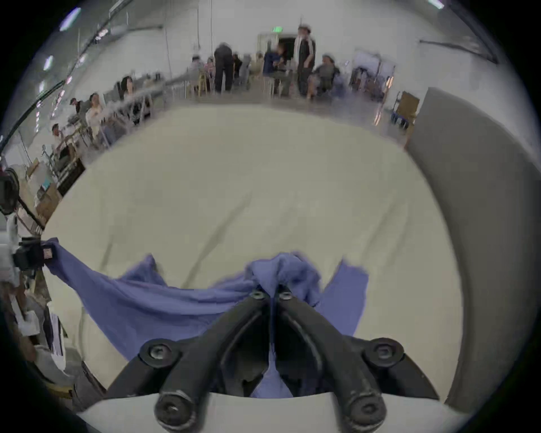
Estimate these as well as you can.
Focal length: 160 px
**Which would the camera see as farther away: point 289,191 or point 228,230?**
point 289,191

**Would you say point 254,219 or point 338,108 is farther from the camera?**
point 338,108

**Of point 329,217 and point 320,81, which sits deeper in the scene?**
point 320,81

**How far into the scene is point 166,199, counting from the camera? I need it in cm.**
40.1 cm

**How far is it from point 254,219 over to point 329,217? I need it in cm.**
18.6 cm

